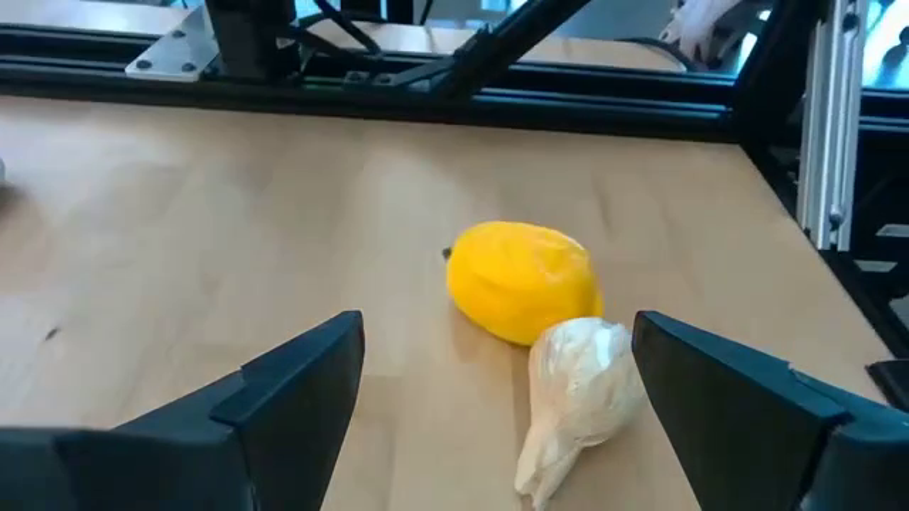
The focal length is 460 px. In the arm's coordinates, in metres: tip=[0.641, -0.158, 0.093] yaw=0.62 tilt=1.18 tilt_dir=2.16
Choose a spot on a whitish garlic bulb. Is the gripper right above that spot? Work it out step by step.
Whitish garlic bulb: at (583, 371)
Going straight down, the gripper lands at: (469, 482)
Error right in the image ~ 0.035 m
Error up in the image ~ 0.023 m
Image right, in the arm's axes = (cos(yaw), sin(yaw)) = (cos(0.62), sin(0.62)) = (0.814, 0.581)
Image up, in the arm's axes = (-sin(yaw), cos(yaw)) = (-0.581, 0.814)
Move = error right * image right + error up * image up = 0.035 * (0.814, 0.581) + 0.023 * (-0.581, 0.814) = (0.015, 0.039) m
New position = tip + move = (0.641, -0.158) + (0.015, 0.039) = (0.656, -0.119) m
Length of the move = sqrt(0.015**2 + 0.039**2) = 0.042 m
Lined up (within 0.02 m)? 0.042 >= 0.02, so no
